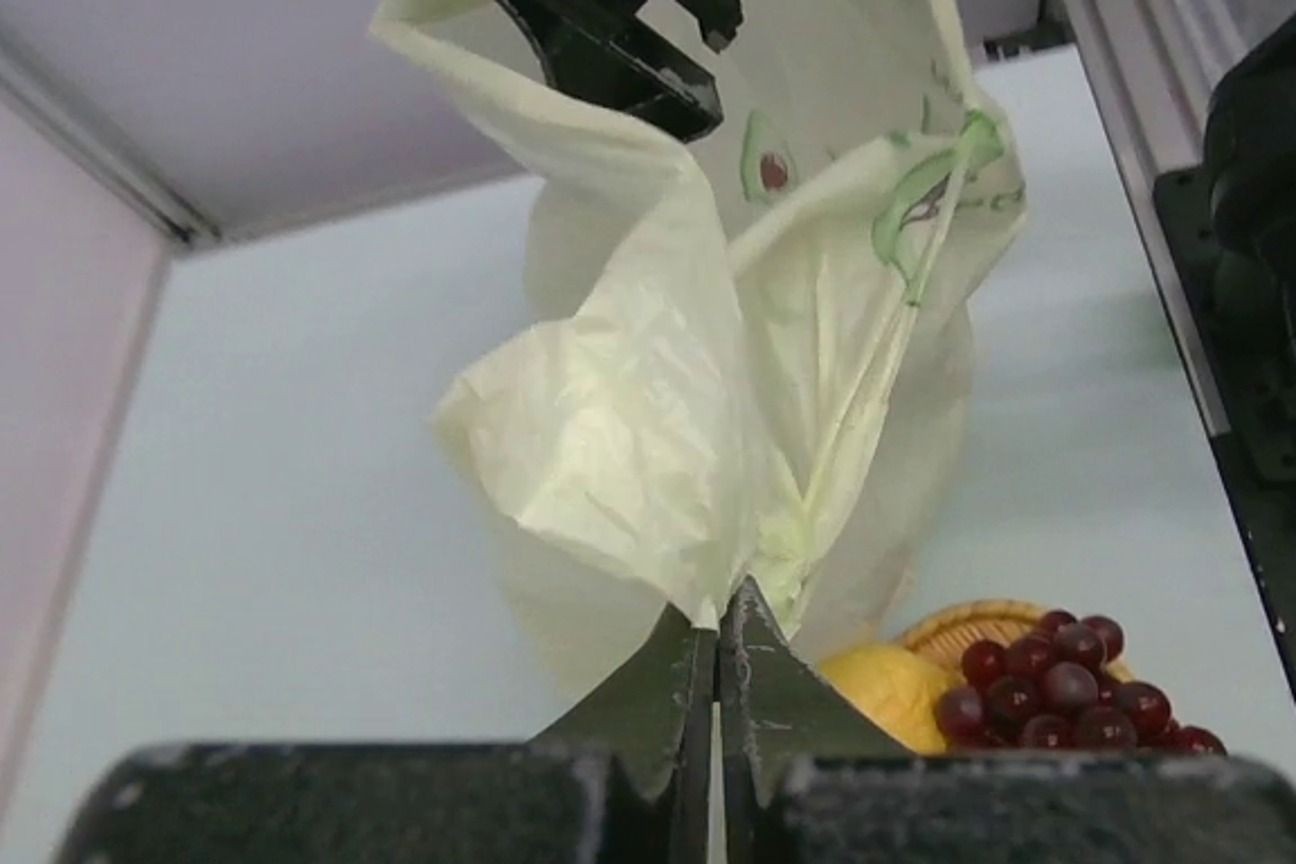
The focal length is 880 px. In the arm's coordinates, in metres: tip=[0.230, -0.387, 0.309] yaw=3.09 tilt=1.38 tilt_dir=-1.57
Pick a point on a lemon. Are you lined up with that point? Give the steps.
Lemon: pixel (892, 687)
Spot straight below the gripper: (893, 804)
Offset right in the image: about 0.011 m
Offset up in the image: about 0.035 m
Image right, in the arm's axes = (cos(yaw), sin(yaw)) = (cos(3.09), sin(3.09)) = (-0.999, 0.052)
Image up, in the arm's axes = (-sin(yaw), cos(yaw)) = (-0.052, -0.999)
Move = offset right * image right + offset up * image up = 0.011 * (-0.999, 0.052) + 0.035 * (-0.052, -0.999) = (-0.013, -0.034) m
Goal = tip + move = (0.230, -0.387) + (-0.013, -0.034) = (0.217, -0.421) m
Distance to move = sqrt((-0.013)^2 + (-0.034)^2) = 0.036 m
Lined up (within 0.02 m)? 0.036 >= 0.02, so no
